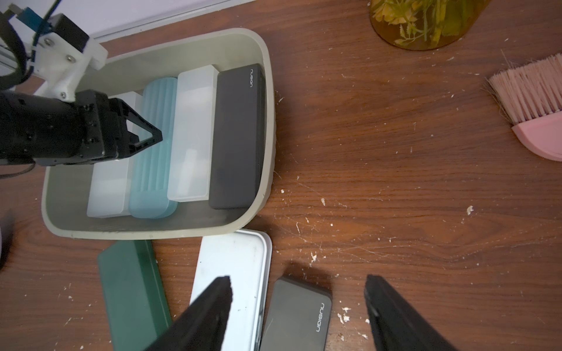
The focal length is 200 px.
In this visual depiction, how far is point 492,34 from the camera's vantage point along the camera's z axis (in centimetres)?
26.3

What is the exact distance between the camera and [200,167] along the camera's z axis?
0.923 feet

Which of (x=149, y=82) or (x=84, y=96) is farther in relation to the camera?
(x=149, y=82)

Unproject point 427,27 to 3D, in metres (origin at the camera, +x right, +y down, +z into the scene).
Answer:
(0.179, -0.178, 0.251)

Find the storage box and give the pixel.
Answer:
[152,229]

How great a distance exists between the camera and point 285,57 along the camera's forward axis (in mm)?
329

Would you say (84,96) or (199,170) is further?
(199,170)

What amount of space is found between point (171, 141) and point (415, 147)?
1.159 feet

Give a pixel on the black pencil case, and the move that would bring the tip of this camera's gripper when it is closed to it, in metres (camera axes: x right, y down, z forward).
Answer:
(296, 316), offset (0.009, 0.094, 0.123)

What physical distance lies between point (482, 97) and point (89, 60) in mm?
459

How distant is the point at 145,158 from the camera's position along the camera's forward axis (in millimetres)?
316

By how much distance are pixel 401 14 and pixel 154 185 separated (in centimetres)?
41.0

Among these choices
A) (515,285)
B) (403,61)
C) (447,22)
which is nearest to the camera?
(515,285)

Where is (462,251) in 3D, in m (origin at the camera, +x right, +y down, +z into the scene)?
(0.196, 0.079, 0.220)

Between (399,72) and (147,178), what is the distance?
0.405 m

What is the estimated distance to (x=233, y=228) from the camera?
215 mm

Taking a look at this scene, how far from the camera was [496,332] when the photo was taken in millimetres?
199

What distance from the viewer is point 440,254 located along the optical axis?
0.734 ft

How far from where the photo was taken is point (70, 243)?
13.52 inches
